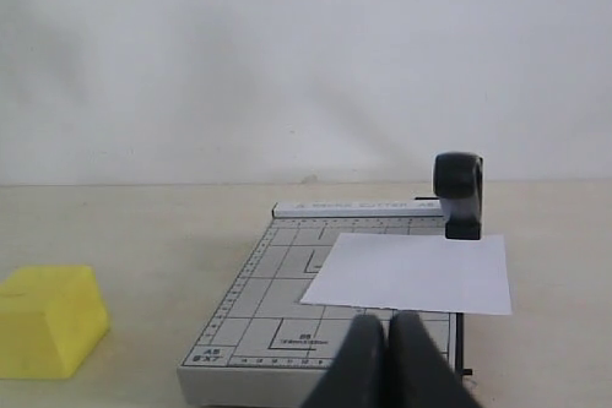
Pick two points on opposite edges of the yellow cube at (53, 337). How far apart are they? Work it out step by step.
Actual span: about 8.2 cm
Endpoints: (53, 266), (53, 377)
Span in the image = 377 - 266 = 111 px
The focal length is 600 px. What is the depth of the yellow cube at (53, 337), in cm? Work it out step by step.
Distance = focal length * actual span / span in the image = 600 * 8.2 / 111 = 44.3 cm
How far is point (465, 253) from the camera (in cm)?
48.1
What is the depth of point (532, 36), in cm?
61.5
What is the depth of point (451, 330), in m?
0.396
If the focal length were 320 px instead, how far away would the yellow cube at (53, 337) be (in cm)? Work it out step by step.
Distance = focal length * actual span / span in the image = 320 * 8.2 / 111 = 23.6 cm
